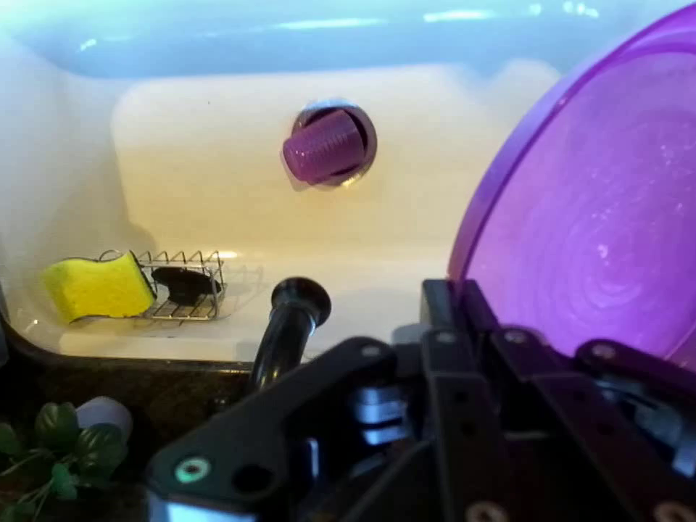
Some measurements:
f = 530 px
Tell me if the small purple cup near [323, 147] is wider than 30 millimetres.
yes

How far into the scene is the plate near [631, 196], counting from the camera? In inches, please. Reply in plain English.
The distance from the camera to the plate near [631, 196] is 7.8 inches.

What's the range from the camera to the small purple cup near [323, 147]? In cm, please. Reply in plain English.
The small purple cup near [323, 147] lies at roughly 66.9 centimetres from the camera.

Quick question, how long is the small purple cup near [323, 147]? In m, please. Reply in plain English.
From one end to the other, the small purple cup near [323, 147] is roughly 0.102 metres.

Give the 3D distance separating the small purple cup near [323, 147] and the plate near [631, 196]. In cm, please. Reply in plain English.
Measured in 3D, the distance from the small purple cup near [323, 147] to the plate near [631, 196] is 50.7 centimetres.

